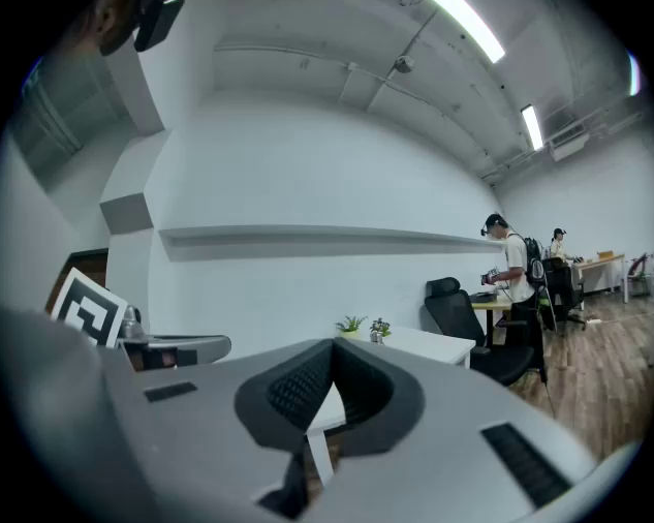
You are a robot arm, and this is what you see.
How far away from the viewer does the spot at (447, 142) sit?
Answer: ~1704 millimetres
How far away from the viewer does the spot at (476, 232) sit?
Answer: ~1561 millimetres
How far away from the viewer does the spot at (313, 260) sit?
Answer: ~1012 millimetres
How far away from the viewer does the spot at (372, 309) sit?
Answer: ~1066 millimetres
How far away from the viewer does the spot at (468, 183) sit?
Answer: ~1868 millimetres
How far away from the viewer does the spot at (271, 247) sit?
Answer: ~946 millimetres
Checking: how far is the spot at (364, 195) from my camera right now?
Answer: ~1043 millimetres
